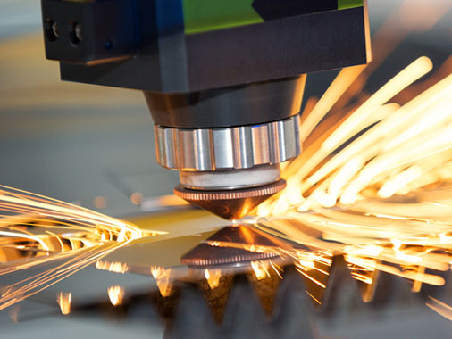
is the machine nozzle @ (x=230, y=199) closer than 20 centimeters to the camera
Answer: No
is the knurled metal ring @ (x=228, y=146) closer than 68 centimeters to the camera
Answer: Yes
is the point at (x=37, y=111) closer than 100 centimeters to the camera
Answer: Yes
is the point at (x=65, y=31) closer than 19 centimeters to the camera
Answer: No
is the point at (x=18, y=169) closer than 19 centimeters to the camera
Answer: No
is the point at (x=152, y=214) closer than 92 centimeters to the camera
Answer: Yes
